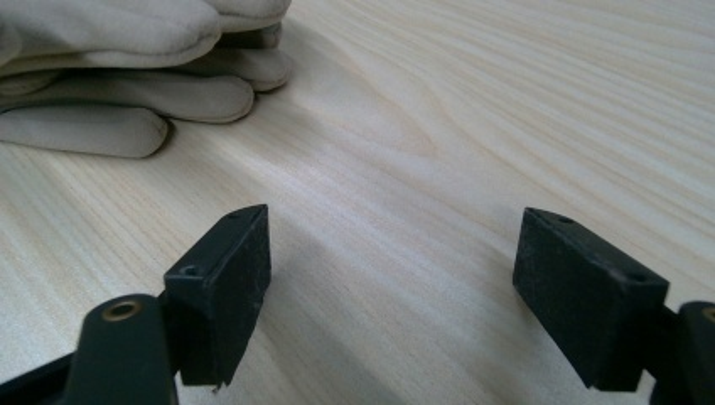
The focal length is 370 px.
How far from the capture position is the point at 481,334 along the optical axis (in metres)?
0.098

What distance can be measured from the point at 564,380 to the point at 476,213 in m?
0.050

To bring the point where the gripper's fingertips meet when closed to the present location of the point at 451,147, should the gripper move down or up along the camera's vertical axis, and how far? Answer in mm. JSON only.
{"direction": "up", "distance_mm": 26}

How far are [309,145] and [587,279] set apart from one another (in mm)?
92

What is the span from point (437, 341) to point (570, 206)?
0.063 metres

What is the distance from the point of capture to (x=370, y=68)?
0.491 feet

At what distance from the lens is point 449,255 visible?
109 mm

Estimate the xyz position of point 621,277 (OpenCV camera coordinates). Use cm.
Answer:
(4.5, 1.3, 6.1)

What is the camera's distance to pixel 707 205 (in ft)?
0.386

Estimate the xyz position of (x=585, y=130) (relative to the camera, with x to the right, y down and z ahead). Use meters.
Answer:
(0.084, -0.026, 0.133)

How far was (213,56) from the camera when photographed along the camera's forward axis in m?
0.132

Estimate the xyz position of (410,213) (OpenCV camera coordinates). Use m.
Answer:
(0.017, 0.004, 0.116)

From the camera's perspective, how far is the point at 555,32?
0.161m

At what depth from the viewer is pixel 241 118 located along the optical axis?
136mm

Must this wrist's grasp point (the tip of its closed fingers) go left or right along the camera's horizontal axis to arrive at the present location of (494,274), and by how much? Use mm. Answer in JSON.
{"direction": "right", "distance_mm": 31}

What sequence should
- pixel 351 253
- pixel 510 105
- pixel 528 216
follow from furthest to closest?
1. pixel 510 105
2. pixel 351 253
3. pixel 528 216

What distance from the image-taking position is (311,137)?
13.1 centimetres

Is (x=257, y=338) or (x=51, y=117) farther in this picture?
(x=51, y=117)

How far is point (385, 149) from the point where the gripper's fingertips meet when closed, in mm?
30

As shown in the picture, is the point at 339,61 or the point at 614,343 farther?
the point at 339,61

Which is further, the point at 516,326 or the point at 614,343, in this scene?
the point at 516,326

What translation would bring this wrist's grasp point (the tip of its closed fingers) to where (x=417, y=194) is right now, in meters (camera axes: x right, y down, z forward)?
(0.011, -0.009, 0.007)

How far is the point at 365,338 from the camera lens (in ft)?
0.320

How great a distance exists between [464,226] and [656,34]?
0.136 meters

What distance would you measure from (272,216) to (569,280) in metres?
0.082

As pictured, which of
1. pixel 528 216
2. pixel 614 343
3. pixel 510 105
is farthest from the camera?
pixel 510 105

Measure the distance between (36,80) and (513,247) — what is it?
0.144 meters
